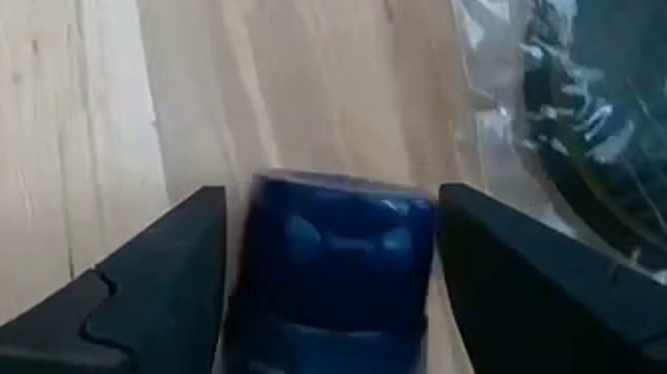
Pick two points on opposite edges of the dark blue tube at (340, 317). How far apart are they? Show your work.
Real span ≈ 2.8 cm
Edges: (231, 312), (425, 321)
Apparent span = √((425 − 231)² + (321 − 312)²) = 194 px
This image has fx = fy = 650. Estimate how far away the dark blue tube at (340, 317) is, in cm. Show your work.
Depth = focal length × real span ÷ apparent span = 650 × 2.8 ÷ 194 = 9.4 cm
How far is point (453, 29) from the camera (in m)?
0.119
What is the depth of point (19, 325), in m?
0.061
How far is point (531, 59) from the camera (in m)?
0.112
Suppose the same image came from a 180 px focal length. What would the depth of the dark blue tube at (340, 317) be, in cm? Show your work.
Depth = focal length × real span ÷ apparent span = 180 × 2.8 ÷ 194 = 2.6 cm
